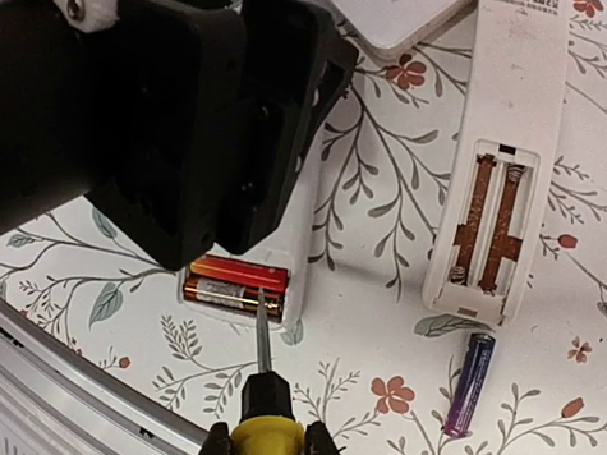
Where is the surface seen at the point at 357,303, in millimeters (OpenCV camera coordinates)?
(22, 31, 175)

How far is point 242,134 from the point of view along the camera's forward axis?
0.096 metres

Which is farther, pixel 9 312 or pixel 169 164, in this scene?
pixel 9 312

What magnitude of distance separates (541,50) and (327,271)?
4.68 inches

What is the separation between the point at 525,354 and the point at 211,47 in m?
0.159

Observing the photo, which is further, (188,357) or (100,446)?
(100,446)

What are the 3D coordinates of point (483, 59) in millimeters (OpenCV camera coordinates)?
(64, -58, 137)

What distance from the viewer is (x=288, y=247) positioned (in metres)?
0.165

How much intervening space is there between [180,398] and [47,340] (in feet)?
0.322

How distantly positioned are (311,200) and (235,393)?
0.319ft

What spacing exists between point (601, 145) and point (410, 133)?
7.9 cm

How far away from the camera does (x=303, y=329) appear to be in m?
0.182

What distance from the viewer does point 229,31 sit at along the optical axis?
2.89 inches

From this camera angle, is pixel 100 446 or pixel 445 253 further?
pixel 100 446

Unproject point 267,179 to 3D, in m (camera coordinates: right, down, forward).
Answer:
(-0.009, -0.012, 0.105)

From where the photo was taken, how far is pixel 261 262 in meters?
0.167

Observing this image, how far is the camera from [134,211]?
103 millimetres

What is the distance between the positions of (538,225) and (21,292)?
0.278 metres

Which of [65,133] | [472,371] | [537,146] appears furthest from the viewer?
[472,371]

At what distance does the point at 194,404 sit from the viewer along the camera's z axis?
19.8cm

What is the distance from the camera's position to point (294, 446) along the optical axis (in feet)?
0.270

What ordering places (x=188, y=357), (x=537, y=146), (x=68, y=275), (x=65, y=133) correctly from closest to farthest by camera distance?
(x=65, y=133) → (x=537, y=146) → (x=188, y=357) → (x=68, y=275)

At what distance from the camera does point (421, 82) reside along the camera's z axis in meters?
0.164
